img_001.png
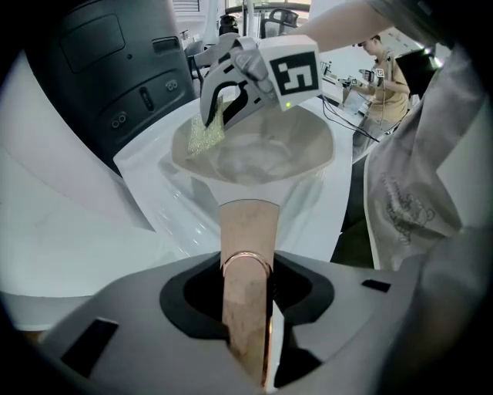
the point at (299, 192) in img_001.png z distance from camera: 18.5 cm
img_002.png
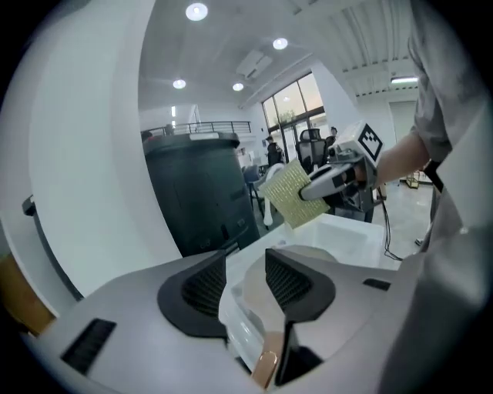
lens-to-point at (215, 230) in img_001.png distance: 15.9 cm
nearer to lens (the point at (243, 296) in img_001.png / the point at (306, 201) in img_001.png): The point at (243, 296) in img_001.png
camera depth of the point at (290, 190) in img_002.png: 20.5 cm
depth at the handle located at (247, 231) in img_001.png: 9.7 cm
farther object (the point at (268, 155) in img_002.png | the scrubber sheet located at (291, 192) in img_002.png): The point at (268, 155) in img_002.png
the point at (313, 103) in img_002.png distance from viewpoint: 384.5 cm
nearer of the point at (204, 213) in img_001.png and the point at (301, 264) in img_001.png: The point at (301, 264) in img_001.png
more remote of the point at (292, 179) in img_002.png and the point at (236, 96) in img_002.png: The point at (236, 96) in img_002.png
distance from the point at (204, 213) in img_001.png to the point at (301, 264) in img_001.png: 14.3 cm
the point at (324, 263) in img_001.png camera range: 6.9 cm
